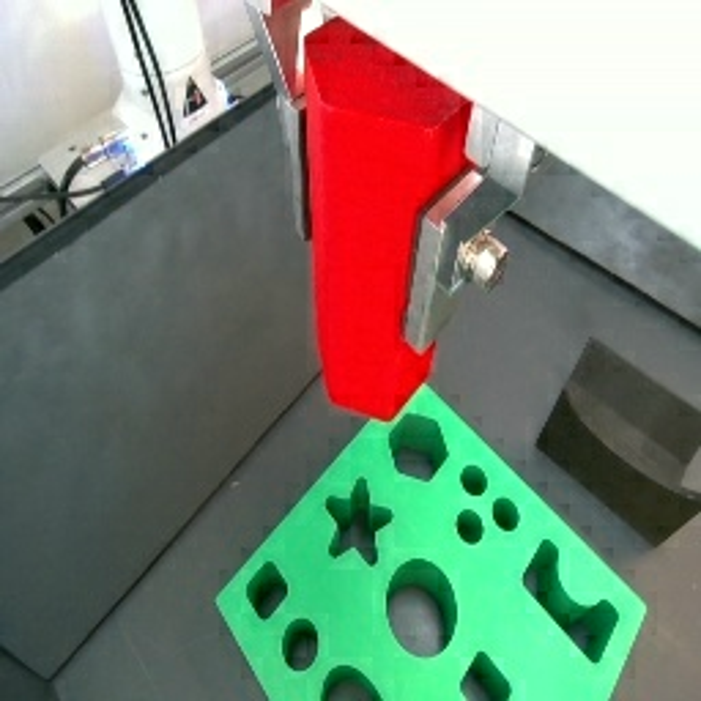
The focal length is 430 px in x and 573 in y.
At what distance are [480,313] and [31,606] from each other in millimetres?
486

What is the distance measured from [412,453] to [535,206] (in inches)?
12.97

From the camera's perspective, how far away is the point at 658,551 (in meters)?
0.380

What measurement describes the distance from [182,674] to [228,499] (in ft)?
0.377

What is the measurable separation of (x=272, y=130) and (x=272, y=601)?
34.1cm

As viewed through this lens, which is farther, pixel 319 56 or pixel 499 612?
pixel 499 612

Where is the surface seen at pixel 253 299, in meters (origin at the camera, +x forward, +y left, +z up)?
(0.433, 0.090, 0.041)

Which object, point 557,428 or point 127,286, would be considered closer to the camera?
point 127,286

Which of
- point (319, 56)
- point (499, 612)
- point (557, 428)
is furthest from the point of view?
point (557, 428)

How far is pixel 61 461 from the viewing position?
34.3cm

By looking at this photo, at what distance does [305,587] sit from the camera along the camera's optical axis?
32.6cm

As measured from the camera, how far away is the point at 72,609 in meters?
0.348

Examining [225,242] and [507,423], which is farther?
[507,423]

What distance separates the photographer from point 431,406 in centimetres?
39.9

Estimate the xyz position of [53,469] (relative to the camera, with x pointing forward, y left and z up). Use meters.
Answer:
(0.340, 0.231, -0.070)

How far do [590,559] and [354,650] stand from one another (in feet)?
0.621

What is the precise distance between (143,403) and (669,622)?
467 millimetres

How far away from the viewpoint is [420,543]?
340 millimetres

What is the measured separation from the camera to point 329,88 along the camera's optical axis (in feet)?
0.351

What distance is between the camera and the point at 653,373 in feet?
1.541

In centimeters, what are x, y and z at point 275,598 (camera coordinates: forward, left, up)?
(36.0, 5.7, -15.5)

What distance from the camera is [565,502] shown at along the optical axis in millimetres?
403

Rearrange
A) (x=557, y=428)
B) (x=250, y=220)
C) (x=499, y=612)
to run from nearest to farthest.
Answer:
1. (x=499, y=612)
2. (x=557, y=428)
3. (x=250, y=220)
